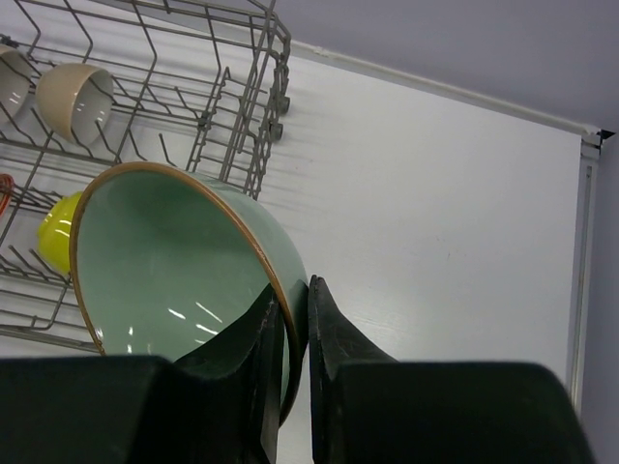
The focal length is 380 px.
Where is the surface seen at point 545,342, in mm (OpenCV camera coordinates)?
(353, 162, 569)

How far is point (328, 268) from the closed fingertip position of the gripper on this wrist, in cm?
42.9

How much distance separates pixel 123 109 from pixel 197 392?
0.672 m

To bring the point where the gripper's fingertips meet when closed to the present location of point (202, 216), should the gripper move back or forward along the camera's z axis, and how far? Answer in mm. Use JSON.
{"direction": "forward", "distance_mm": 24}

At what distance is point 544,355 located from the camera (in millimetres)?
564

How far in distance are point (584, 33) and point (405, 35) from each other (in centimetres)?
25.0

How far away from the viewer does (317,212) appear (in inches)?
23.63

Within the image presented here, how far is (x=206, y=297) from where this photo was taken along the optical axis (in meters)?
0.186

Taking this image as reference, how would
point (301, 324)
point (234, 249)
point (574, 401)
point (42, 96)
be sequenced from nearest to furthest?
point (301, 324)
point (234, 249)
point (42, 96)
point (574, 401)

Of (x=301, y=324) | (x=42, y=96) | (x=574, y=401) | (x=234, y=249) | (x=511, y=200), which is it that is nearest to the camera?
(x=301, y=324)

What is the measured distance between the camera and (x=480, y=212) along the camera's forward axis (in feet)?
2.035

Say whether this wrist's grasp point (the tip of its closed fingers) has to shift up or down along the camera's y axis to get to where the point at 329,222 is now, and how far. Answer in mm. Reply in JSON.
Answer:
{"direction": "up", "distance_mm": 38}

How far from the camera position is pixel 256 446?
0.070 meters

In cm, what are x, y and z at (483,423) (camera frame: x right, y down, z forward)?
(1.4, 1.5, 3.0)

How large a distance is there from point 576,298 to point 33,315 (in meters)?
0.808

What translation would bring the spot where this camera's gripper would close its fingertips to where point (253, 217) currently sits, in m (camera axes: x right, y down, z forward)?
(-0.015, -0.026, -0.013)

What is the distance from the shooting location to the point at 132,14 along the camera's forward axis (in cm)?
66.7

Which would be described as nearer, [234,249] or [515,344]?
[234,249]

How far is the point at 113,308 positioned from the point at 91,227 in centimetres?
4.0

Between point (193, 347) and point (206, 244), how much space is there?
49mm

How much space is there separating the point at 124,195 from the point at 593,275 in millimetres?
706

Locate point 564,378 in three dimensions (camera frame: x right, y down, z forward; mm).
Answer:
(372, 212, 557)

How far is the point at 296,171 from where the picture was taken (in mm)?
617

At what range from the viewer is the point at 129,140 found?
0.592m

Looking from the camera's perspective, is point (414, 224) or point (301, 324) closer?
point (301, 324)

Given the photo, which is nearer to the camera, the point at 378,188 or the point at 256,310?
the point at 256,310

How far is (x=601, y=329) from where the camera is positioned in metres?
0.580
